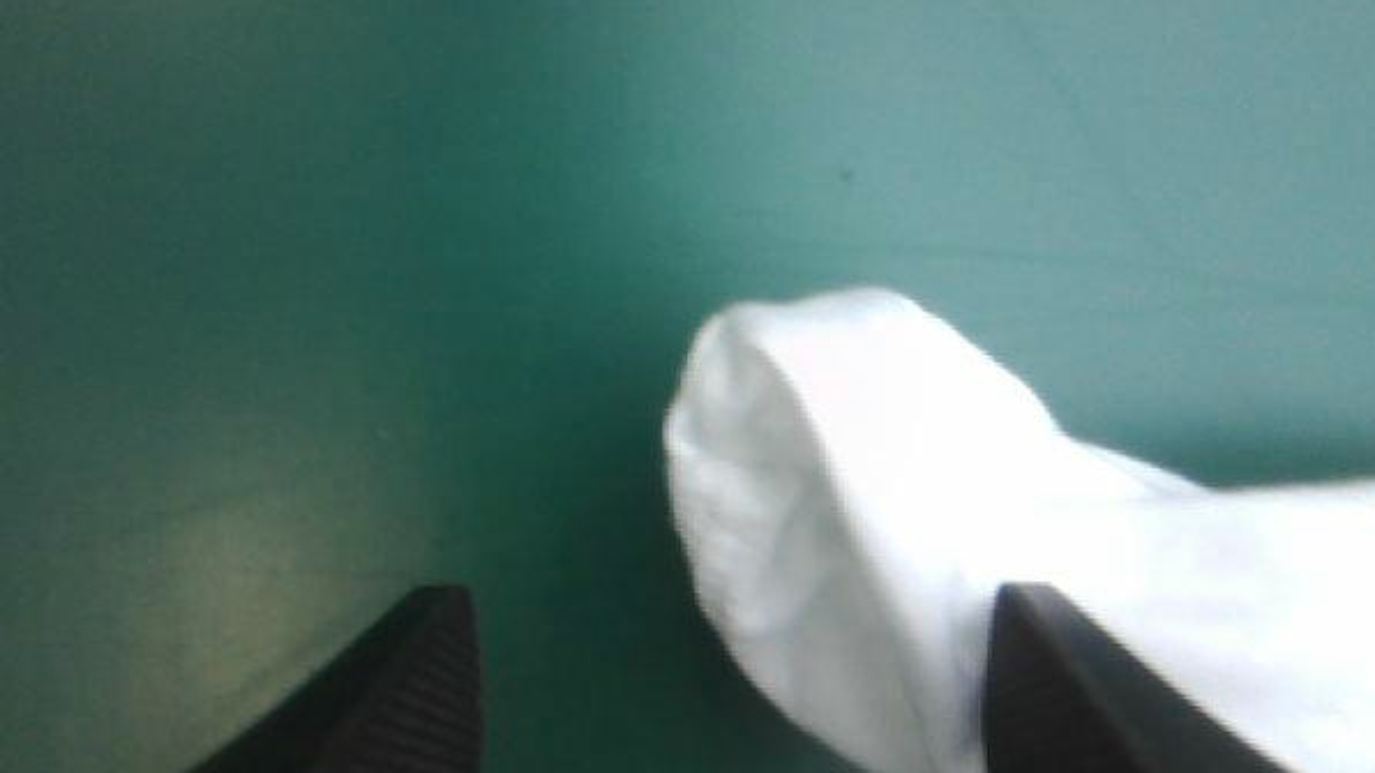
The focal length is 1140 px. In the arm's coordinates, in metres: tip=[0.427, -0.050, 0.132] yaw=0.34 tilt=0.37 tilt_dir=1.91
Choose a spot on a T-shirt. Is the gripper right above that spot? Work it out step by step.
T-shirt: at (854, 494)
Spot straight below the gripper: (742, 624)
Gap right in the image ≈ 0.013 m
Gap up in the image ≈ 0.017 m
Image right, in the arm's axes = (cos(yaw), sin(yaw)) = (cos(0.34), sin(0.34)) = (0.943, 0.333)
Image up, in the arm's axes = (-sin(yaw), cos(yaw)) = (-0.333, 0.943)
Move = gap right * image right + gap up * image up = 0.013 * (0.943, 0.333) + 0.017 * (-0.333, 0.943) = (0.007, 0.020) m
Target = tip + move = (0.427, -0.050) + (0.007, 0.020) = (0.434, -0.030) m
Length of the move = sqrt(0.007^2 + 0.020^2) = 0.021 m
Lined up (within 0.02 m)? 0.021 >= 0.02, so no
